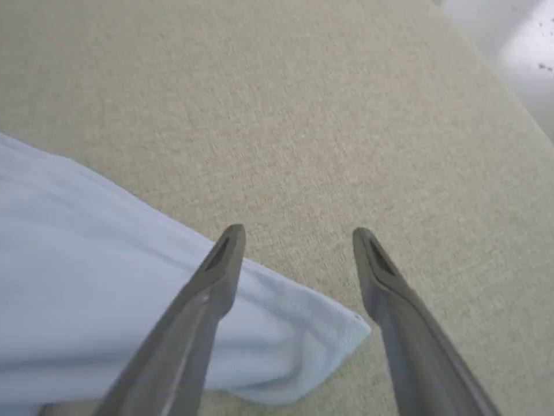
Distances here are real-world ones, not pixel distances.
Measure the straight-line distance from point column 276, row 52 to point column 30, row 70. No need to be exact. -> They're about 20 centimeters apart.
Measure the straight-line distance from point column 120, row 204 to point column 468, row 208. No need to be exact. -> They're about 21 centimeters apart.
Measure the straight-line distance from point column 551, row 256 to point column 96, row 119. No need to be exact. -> They're about 30 centimeters apart.
